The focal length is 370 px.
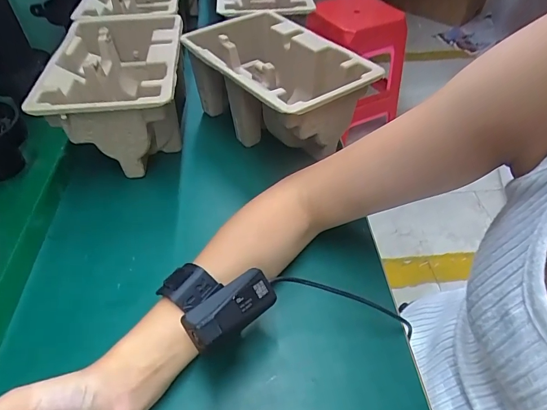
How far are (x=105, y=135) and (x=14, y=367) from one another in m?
0.230

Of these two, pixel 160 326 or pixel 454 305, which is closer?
pixel 160 326

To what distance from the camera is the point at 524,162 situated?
24.5 centimetres

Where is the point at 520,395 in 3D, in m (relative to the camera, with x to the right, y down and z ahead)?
(0.158, 0.121, 0.236)

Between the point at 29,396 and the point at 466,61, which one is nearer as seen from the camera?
the point at 29,396

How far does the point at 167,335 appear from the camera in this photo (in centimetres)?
27.8

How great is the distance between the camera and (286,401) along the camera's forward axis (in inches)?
11.51

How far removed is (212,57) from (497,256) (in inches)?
14.21

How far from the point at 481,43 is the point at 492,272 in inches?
86.63

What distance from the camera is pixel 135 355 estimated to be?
0.872 ft

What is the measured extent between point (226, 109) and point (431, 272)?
0.937 metres

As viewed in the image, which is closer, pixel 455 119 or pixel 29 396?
pixel 29 396

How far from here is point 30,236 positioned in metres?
0.523

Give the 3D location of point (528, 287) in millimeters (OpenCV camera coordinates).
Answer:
(153, 49, 222)

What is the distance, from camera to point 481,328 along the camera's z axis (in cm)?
25.6

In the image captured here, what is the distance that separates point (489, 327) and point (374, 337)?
102mm

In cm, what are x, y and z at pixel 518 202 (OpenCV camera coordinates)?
(16.4, -0.2, 25.0)

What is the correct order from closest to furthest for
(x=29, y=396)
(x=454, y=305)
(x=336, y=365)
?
(x=29, y=396)
(x=336, y=365)
(x=454, y=305)

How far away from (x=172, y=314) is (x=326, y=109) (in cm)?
25.7

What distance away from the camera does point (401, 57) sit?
4.375 ft

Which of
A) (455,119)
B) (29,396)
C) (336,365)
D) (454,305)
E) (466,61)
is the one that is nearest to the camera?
(29,396)

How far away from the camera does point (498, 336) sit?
242mm

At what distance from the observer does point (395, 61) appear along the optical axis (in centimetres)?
131.1
